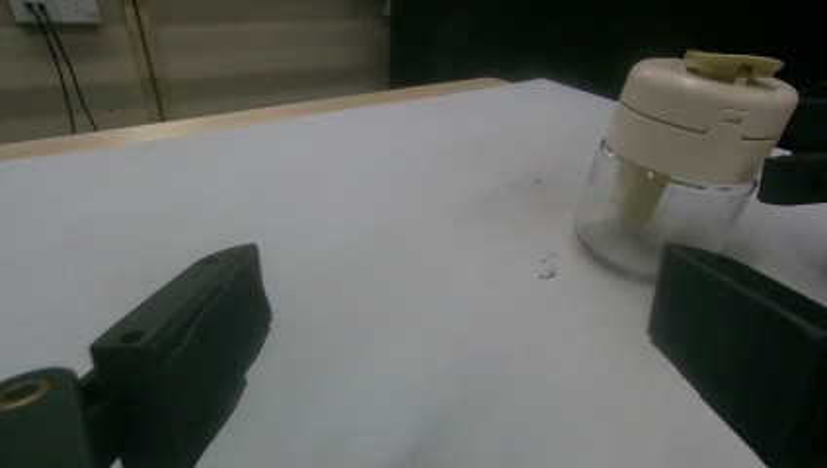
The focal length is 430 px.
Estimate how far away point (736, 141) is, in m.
0.206
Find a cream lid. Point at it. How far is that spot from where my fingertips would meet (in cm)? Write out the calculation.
Where the fingertips would meet: at (449, 262), depth ≈ 11.4 cm
Cream lid: at (705, 108), depth ≈ 20.4 cm
Ahead = object depth - fingertip depth = 20.4 - 11.4 = 9.0 cm
Right of the fingertips ≈ 13.2 cm
Down from the fingertips ≈ -6.9 cm
Total distance = sqrt(ahead^2 + right^2 + down^2) = sqrt(9.0^2 + 13.2^2 + (-6.9)^2) = 17.4 cm
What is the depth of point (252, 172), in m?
0.326
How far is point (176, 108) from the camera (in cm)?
134.0
